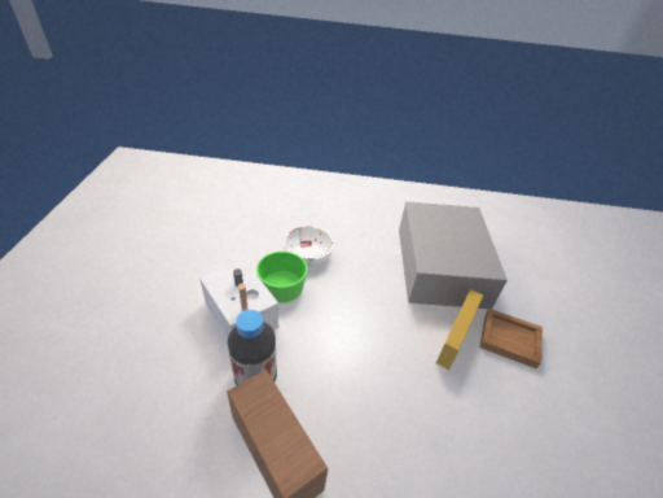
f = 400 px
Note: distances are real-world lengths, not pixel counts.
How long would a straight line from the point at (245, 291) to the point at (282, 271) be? 16 centimeters
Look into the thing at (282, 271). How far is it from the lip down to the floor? 4 centimeters
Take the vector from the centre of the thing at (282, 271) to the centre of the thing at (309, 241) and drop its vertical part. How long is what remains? 9 centimeters
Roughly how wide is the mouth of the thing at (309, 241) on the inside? 8 centimeters
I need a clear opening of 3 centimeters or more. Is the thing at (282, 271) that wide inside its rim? yep
